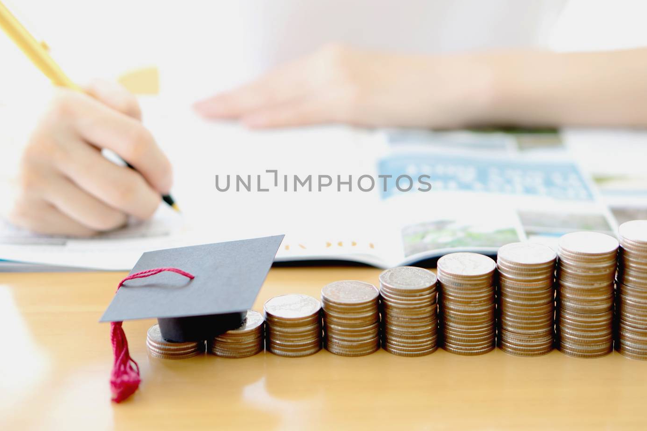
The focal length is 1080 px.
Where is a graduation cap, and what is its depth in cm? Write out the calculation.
Location: (186, 296)
Edge pixels: (113, 344), (281, 234)
Span in pixels = √((281 - 113)² + (344 - 234)²) = 201 px
Physical span ≈ 7.6 cm
Distance = focal length · physical span / span in pixels = 1080 · 7.6 / 201 = 40.8 cm
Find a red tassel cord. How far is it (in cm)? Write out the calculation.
Location: (121, 347)
Edge pixels: (112, 399), (153, 269)
Span in pixels = √((153 - 112)² + (399 - 269)²) = 136 px
Physical span ≈ 5.0 cm
Distance = focal length · physical span / span in pixels = 1080 · 5.0 / 136 = 39.7 cm
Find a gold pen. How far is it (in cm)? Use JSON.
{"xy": [29, 43], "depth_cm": 51.9}
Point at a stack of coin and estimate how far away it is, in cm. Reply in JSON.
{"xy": [646, 289], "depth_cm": 40.7}
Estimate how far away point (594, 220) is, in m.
0.514
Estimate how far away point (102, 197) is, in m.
0.502
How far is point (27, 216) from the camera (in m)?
0.504
